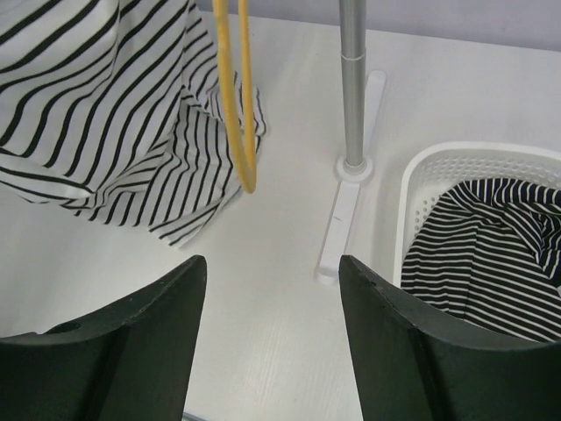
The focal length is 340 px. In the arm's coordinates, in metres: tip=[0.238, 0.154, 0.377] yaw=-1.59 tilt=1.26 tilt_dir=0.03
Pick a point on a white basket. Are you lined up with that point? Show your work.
White basket: at (447, 164)
Spot straight below the gripper: (310, 323)
Error right in the picture ≈ 0.201 m
Error up in the picture ≈ 0.208 m
Picture right, in the arm's axes = (cos(yaw), sin(yaw)) = (cos(-1.59), sin(-1.59)) = (-0.019, -1.000)
Picture up, in the arm's axes = (-sin(yaw), cos(yaw)) = (1.000, -0.019)
Move = error right × picture right + error up × picture up = 0.201 × (-0.019, -1.000) + 0.208 × (1.000, -0.019) = (0.204, -0.205) m
Target = tip + move = (0.238, 0.154) + (0.204, -0.205) = (0.442, -0.051) m
Distance to move = √(0.204² + (-0.205)²) = 0.289 m
Lined up (within 0.02 m)? 0.289 ≥ 0.02, so no
